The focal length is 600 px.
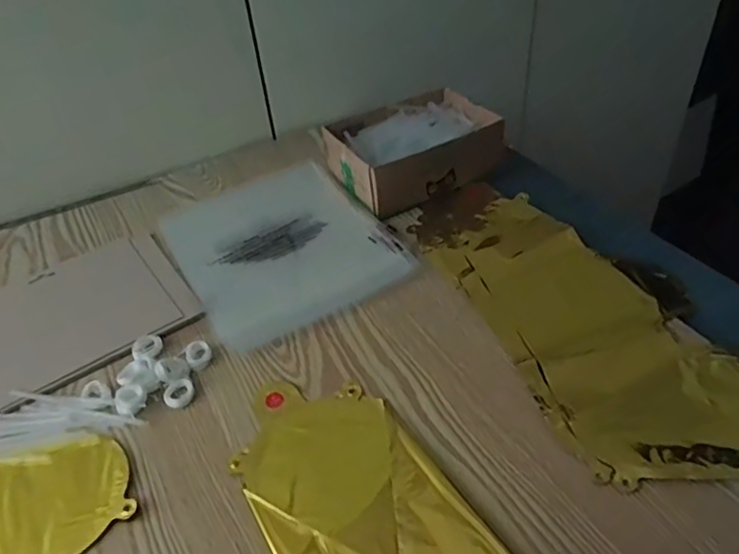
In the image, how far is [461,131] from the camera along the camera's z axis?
2.374ft

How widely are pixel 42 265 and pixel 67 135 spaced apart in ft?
0.544

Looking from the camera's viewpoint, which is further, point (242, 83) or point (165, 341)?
point (242, 83)

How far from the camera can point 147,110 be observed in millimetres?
755

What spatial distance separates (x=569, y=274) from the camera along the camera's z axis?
1.918 ft

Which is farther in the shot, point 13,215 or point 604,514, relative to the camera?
point 13,215

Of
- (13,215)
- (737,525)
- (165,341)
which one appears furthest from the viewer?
(13,215)

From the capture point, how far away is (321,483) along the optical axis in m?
0.450

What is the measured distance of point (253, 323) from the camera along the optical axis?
584 mm

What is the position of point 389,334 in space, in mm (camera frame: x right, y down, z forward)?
(19, 54, 561)

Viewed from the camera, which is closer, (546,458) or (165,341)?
(546,458)

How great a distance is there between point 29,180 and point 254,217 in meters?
0.282

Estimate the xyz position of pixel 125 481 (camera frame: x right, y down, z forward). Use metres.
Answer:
(-0.188, 0.158, 0.461)

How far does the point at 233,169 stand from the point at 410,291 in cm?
34.6

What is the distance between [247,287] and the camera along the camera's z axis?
0.617m

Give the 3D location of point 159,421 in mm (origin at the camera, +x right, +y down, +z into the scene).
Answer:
(-176, 121, 501)

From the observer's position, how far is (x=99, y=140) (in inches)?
29.13

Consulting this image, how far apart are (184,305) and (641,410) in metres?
0.427

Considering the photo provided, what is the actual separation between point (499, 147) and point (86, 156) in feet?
1.661

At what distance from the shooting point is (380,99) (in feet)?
3.025

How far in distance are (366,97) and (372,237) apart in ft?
1.167

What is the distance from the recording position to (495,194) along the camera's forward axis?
0.709 meters

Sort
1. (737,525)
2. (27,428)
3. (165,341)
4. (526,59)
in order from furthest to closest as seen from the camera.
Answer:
(526,59) → (165,341) → (27,428) → (737,525)
